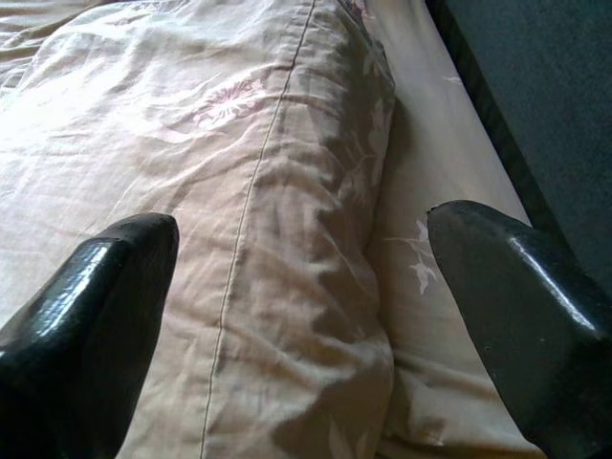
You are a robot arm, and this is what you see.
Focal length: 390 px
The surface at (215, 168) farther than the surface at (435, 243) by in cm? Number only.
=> 16.4
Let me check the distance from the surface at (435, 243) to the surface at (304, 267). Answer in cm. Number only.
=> 13.2
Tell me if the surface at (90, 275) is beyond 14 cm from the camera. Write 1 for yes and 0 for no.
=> 0
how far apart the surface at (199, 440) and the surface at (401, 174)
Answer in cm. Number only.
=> 31.3
